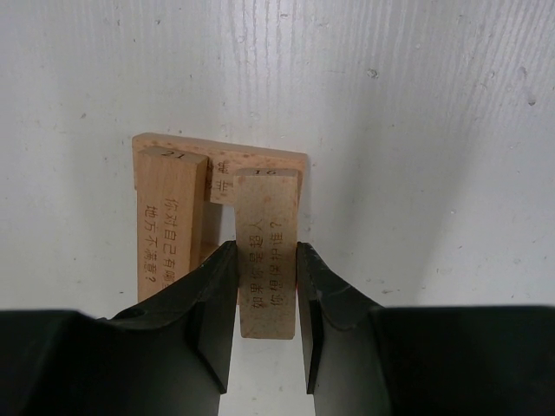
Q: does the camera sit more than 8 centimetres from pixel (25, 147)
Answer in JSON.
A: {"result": true}
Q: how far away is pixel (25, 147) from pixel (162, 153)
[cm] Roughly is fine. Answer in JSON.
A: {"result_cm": 9}
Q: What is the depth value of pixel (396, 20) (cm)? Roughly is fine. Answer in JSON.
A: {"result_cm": 13}
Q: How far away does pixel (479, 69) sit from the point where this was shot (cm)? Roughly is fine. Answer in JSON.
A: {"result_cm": 13}
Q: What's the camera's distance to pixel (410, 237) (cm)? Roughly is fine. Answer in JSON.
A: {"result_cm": 16}
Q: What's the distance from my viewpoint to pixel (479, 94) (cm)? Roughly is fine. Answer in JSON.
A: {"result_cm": 13}
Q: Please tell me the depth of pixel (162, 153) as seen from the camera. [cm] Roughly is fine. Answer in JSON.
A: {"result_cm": 13}
